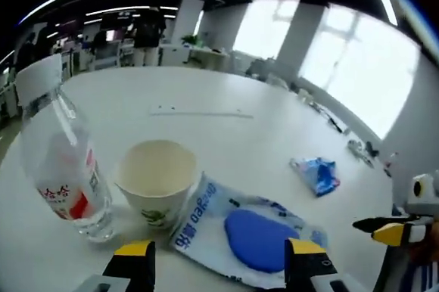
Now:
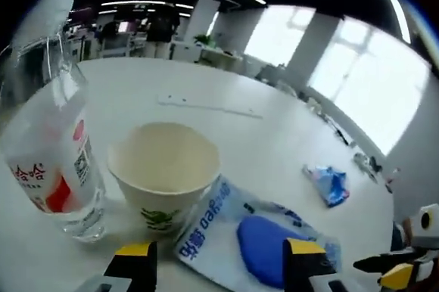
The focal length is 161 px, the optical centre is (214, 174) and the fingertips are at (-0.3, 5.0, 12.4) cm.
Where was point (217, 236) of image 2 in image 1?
[207, 229]
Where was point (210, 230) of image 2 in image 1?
[200, 224]
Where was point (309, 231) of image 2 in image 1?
[295, 220]
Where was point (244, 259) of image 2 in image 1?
[232, 248]
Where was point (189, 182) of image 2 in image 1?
[176, 185]
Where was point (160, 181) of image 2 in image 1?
[154, 186]
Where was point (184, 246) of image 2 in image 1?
[178, 238]
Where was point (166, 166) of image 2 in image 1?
[159, 175]
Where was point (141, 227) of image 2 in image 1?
[143, 225]
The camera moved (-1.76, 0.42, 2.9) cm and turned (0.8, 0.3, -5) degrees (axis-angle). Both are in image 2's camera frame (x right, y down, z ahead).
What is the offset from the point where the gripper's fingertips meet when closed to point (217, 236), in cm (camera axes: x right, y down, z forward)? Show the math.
In image 1: (207, 229)
Lens distortion: small
Corrected for the turn = (207, 229) rotated by (-0.8, -0.3, 5) degrees = (201, 231)
Disparity in x = 201 − 217 = -16 px
Pixels from centre = 201 − 214 = -13 px
Depth = (focal length × move right − pixels from centre × move ahead) / disparity = (161 × (-1.76) − (-13) × 2.9) / (-16) = (-283.36 − (-37.7)) / (-16) = -245.66 / (-16) = 15.4 cm
Right of the camera ≈ 0.3 cm
Down from the camera ≈ 6.2 cm
From the fingertips = (right, down, depth) − fingertips = (0.3, 6.2, 15.4) − (-0.3, 5.0, 12.4) = (0.6, 1.2, 3.0) cm
Would the fingertips close on that exact spot? no
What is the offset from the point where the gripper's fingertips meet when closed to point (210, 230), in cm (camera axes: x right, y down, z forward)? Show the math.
In image 1: (200, 224)
Lens distortion: small
Corrected for the turn = (200, 224) rotated by (-0.8, -0.3, 5) degrees = (195, 225)
Disparity in x = 195 − 210 = -15 px
Pixels from centre = 195 − 214 = -19 px
Depth = (focal length × move right − pixels from centre × move ahead) / disparity = (161 × (-1.76) − (-19) × 2.9) / (-15) = (-283.36 − (-55.1)) / (-15) = -228.26 / (-15) = 15.2 cm
Right of the camera ≈ -0.4 cm
Down from the camera ≈ 5.5 cm
From the fingertips = (right, down, depth) − fingertips = (-0.4, 5.5, 15.2) − (-0.3, 5.0, 12.4) = (-0.1, 0.5, 2.8) cm
Would the fingertips close on that exact spot? no
